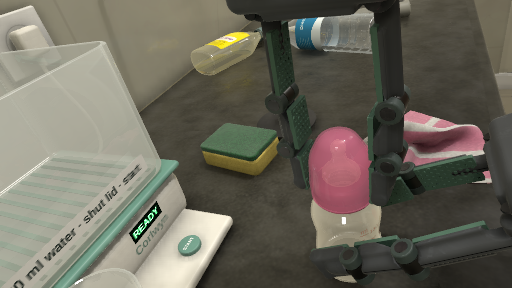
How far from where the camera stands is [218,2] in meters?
0.947

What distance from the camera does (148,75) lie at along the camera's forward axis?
28.48 inches

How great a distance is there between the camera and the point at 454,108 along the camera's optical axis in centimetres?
47.1

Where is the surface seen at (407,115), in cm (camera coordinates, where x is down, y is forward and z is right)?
(-4.0, 48.0, 21.3)

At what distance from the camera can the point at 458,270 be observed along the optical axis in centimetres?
28.2

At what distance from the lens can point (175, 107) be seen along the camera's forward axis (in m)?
0.685

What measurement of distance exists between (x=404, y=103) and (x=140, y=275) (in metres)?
0.282

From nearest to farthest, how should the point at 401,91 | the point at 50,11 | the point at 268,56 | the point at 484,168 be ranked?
1. the point at 401,91
2. the point at 268,56
3. the point at 484,168
4. the point at 50,11

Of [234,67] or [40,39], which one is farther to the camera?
[234,67]

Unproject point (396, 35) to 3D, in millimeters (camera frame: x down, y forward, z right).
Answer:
(-57, 180, 74)

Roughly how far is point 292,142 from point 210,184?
219 mm

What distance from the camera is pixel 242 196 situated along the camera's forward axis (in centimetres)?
41.7

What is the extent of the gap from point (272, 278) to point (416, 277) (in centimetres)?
13.2

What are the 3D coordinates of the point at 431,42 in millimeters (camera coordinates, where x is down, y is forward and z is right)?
(-199, 670, 345)

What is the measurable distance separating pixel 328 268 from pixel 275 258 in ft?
0.251

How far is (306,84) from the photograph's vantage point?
638 mm

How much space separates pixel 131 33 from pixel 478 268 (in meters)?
0.667

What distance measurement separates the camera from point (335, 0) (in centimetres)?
16.1

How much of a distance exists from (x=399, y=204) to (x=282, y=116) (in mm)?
188

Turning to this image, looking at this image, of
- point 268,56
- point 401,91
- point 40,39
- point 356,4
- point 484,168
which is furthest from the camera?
point 40,39

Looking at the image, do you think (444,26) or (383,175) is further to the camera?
(444,26)

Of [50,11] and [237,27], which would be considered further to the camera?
[237,27]

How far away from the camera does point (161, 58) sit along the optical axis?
756 mm
